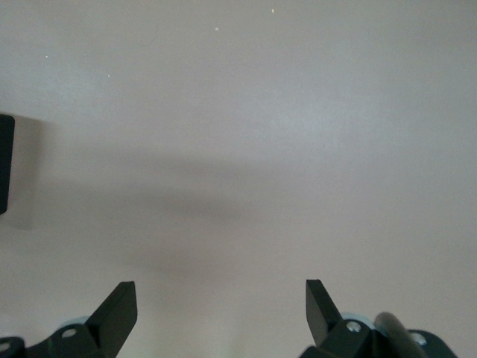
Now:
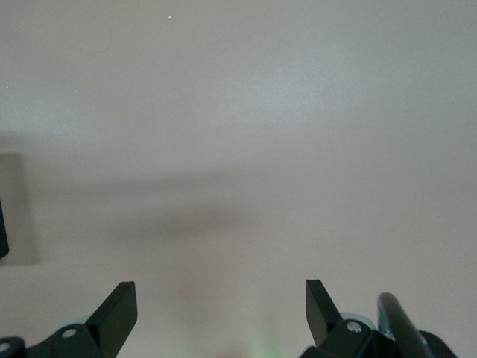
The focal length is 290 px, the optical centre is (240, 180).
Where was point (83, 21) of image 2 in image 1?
[133, 12]
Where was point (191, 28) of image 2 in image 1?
[234, 44]
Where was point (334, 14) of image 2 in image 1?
[375, 65]
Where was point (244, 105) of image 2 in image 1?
[266, 130]
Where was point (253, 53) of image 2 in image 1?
[288, 83]
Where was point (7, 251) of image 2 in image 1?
[5, 210]
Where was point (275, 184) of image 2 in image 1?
[276, 213]
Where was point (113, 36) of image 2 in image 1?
[158, 33]
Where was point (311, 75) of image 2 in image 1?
[338, 118]
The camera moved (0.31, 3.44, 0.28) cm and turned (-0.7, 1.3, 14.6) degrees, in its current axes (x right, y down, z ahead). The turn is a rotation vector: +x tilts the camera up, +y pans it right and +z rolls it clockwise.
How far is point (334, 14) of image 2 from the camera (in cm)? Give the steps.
In image 1: (375, 65)
Lens distortion: small
Without the rotation = (375, 65) rotated by (0.7, -1.3, -14.6) degrees = (334, 33)
Shift in y = 33 − 14 = 19 px
Pixels from centre = 33 − 180 = -147 px
Depth = (focal length × move down − pixels from centre × move ahead) ÷ shift = (290 × 3.44 − (-147) × 0.28) ÷ 19 = (997.6 − (-41.16)) ÷ 19 = 1038.76 ÷ 19 = 54.7 cm
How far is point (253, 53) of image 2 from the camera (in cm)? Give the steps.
In image 1: (288, 83)
Lens distortion: small
Without the rotation = (288, 83) rotated by (0.7, -1.3, -14.6) degrees = (255, 71)
Shift in y = 71 − 53 = 18 px
Pixels from centre = 71 − 180 = -109 px
Depth = (focal length × move down − pixels from centre × move ahead) ÷ shift = (290 × 3.44 − (-109) × 0.28) ÷ 18 = (997.6 − (-30.52)) ÷ 18 = 1028.12 ÷ 18 = 57.1 cm
